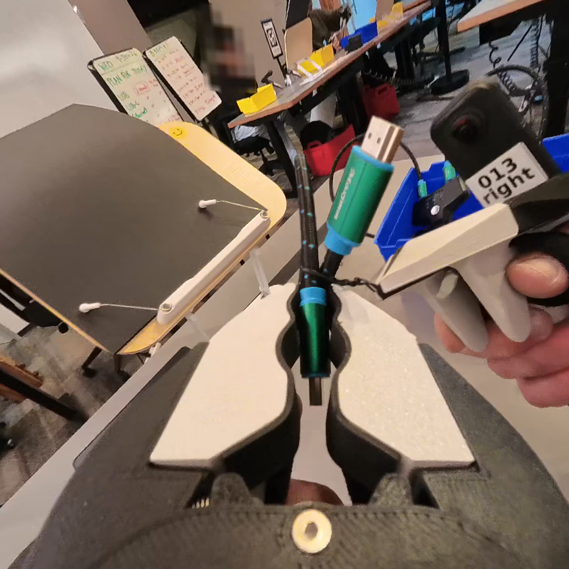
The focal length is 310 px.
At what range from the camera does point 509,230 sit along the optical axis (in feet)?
0.398

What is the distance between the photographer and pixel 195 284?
402 mm

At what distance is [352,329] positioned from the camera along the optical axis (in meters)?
0.096

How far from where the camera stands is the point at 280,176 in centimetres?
357.7

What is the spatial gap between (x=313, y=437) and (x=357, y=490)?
0.083m

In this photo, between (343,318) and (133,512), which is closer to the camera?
(133,512)

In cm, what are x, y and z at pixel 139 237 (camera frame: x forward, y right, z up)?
(44.1, -18.6, 5.8)

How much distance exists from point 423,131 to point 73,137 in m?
2.927

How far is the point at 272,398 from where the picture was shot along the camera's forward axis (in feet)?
0.242

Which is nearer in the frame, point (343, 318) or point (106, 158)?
point (343, 318)

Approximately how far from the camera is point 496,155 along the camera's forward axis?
201mm

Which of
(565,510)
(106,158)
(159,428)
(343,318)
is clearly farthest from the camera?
(106,158)

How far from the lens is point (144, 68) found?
147.6 centimetres

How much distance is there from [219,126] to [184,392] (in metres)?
3.360

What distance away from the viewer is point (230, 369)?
8.4cm

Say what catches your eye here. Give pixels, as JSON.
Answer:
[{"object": "thin black twist tie", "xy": [349, 282]}]

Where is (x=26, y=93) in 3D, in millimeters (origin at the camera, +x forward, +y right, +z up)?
(3764, -2638, 1943)

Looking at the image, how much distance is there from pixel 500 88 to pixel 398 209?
0.313 metres
